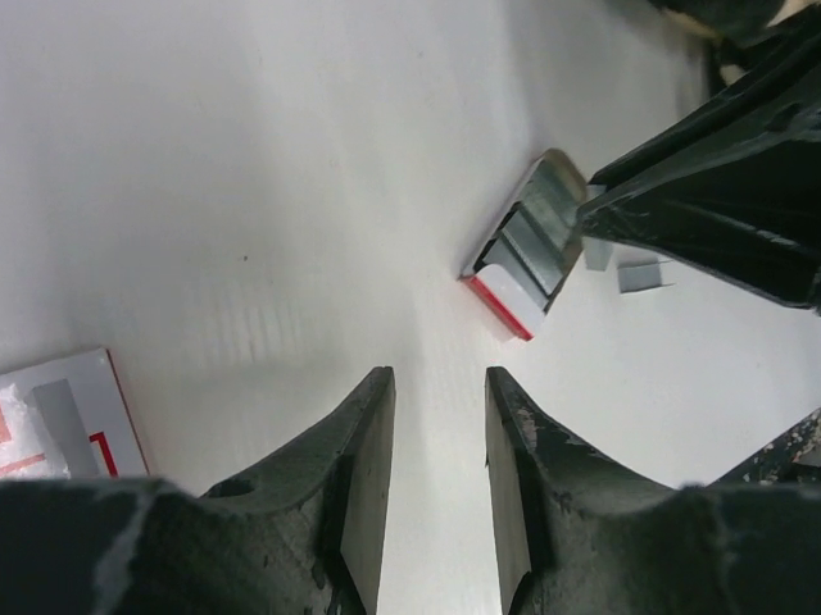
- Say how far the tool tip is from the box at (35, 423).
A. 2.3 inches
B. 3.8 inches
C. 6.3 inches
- B
